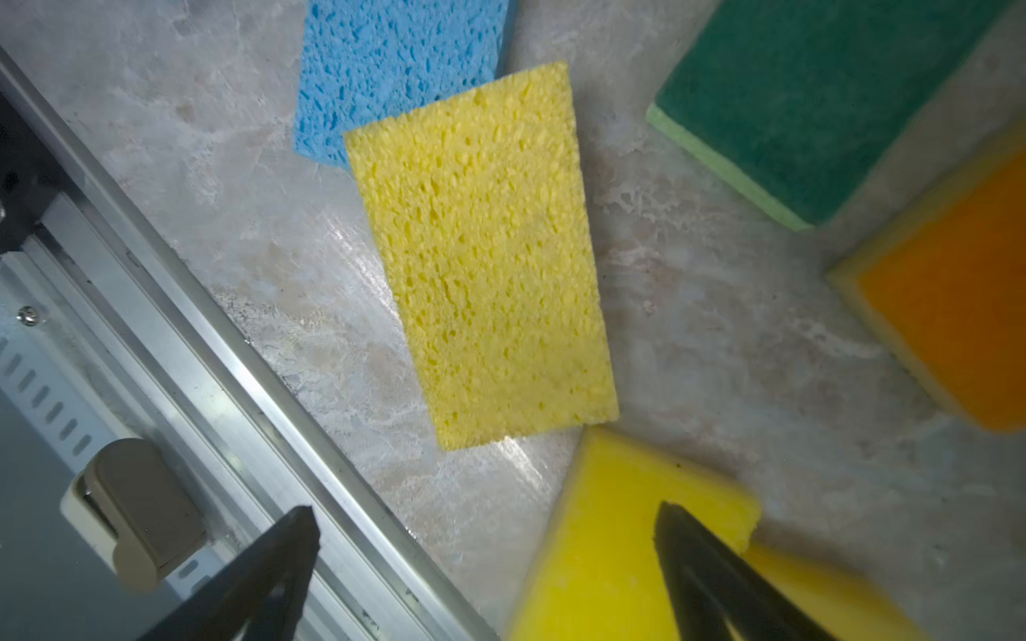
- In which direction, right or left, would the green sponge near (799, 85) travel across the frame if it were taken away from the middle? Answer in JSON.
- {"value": "right"}
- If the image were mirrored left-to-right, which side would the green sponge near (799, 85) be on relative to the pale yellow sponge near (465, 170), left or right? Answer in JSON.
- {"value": "left"}
